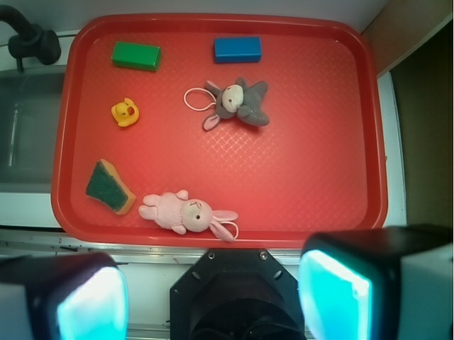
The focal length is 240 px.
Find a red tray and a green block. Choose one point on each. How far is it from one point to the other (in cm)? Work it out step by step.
Red tray: at (354, 127), depth ≈ 30.1 cm
Green block: at (135, 56), depth ≈ 29.9 cm
Difference across the image ≈ 30.3 cm
Depth difference = 30.1 - 29.9 = 0.2 cm
Distance = sqrt(difference across the image^2 + depth difference^2) = sqrt(30.3^2 + 0.2^2) = 30.3 cm
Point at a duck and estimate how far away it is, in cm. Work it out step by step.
Position in the image: (125, 113)
Edges: (119, 102), (132, 124)
Size in the image = sqrt((132 - 119)^2 + (124 - 102)^2) = 26 px
Actual size ≈ 3.0 cm
Distance = focal length * actual size / size in the image = 240 * 3.0 / 26 = 27.7 cm
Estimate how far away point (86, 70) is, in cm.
30.8
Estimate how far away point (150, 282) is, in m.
0.283
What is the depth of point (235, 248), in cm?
27.1
